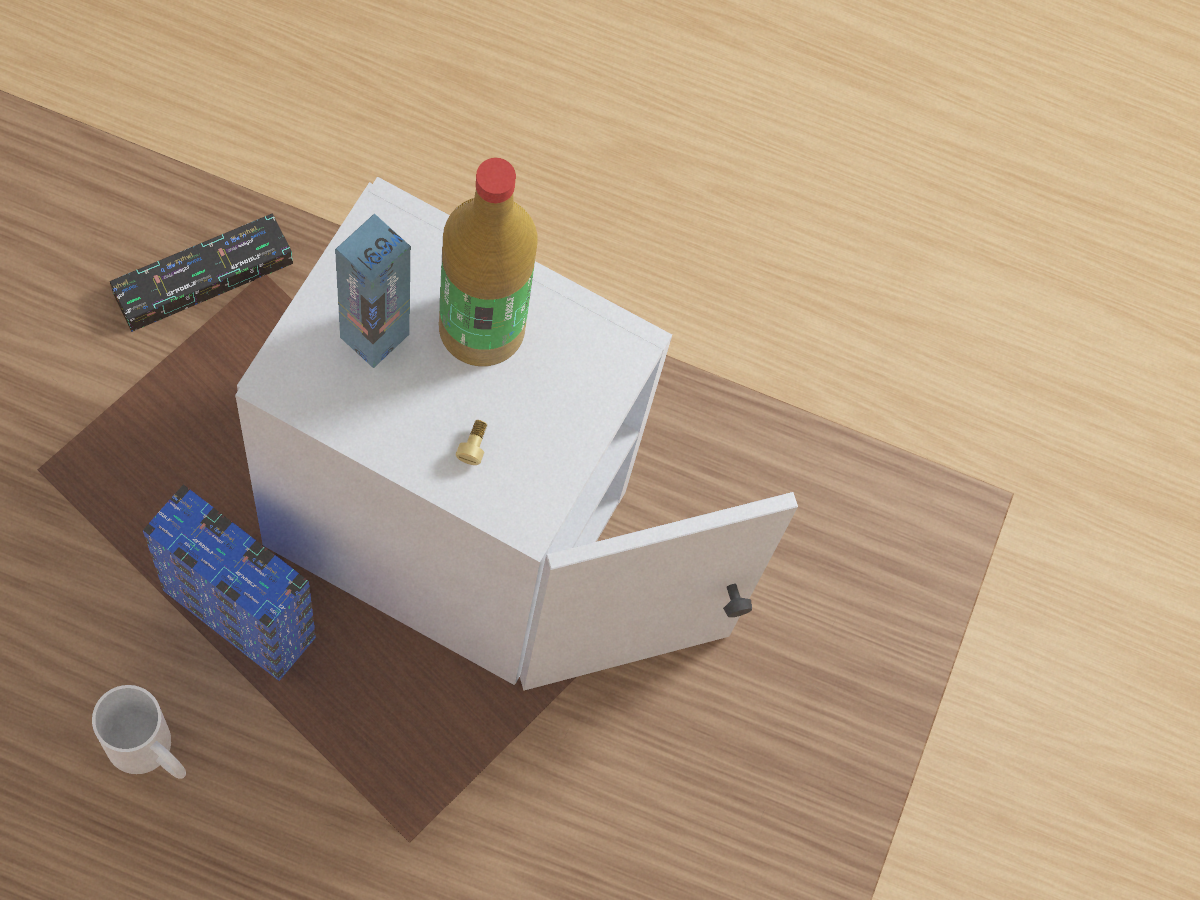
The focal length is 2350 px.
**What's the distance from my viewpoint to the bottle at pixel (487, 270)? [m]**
1.86 m

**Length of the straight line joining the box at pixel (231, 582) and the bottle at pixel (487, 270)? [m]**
0.50 m

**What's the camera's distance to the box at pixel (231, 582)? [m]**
2.20 m

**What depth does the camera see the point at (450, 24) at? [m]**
3.55 m

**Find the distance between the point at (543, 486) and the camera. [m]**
2.01 m

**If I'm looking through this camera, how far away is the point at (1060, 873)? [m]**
3.20 m

